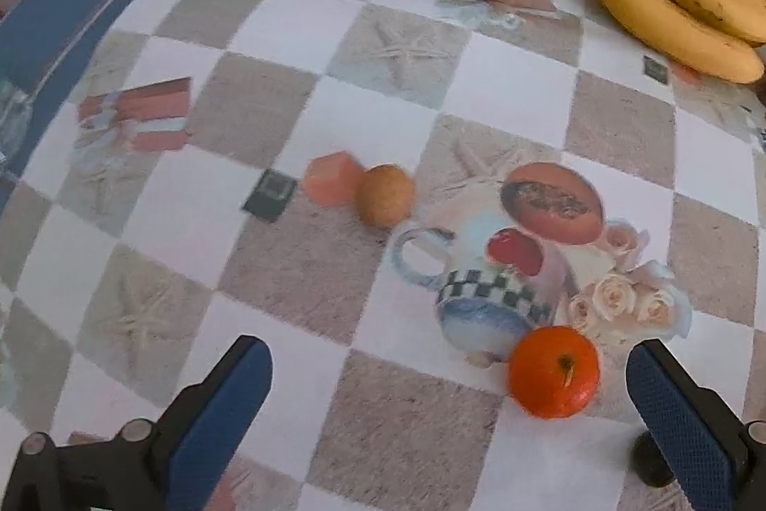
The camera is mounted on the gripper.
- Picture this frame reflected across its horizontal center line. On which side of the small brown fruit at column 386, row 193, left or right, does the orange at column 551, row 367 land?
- Right
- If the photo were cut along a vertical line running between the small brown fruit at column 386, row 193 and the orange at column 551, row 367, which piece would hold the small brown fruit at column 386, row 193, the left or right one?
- Left
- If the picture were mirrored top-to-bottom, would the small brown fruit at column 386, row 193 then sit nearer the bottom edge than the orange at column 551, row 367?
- Yes
